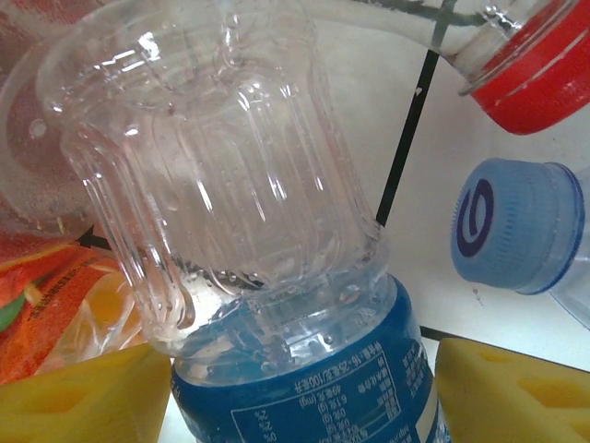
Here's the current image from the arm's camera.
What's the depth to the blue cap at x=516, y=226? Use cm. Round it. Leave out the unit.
8
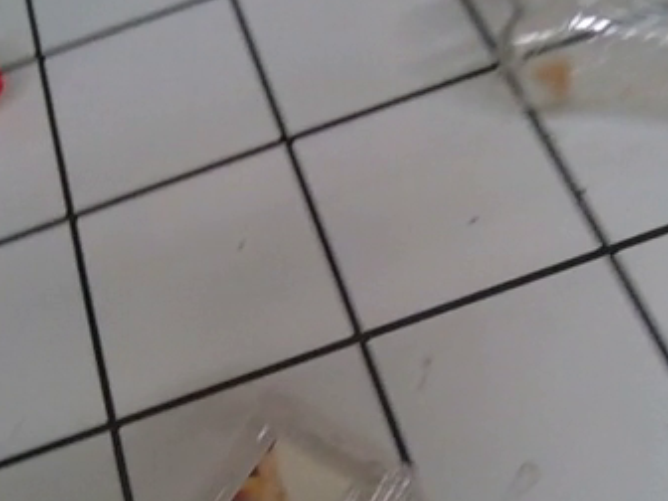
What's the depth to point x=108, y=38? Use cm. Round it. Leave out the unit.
39
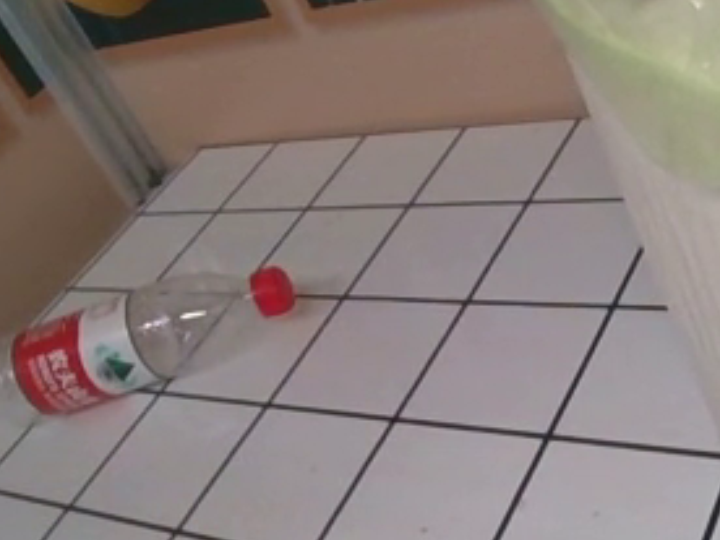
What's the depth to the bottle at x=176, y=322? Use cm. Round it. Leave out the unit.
69
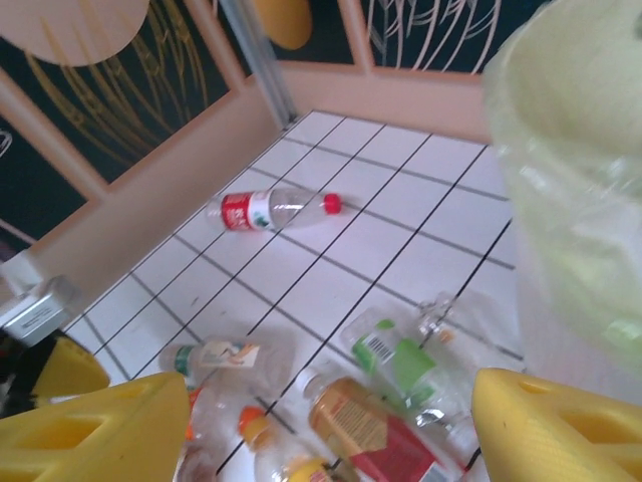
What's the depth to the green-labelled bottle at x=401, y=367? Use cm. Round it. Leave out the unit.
37
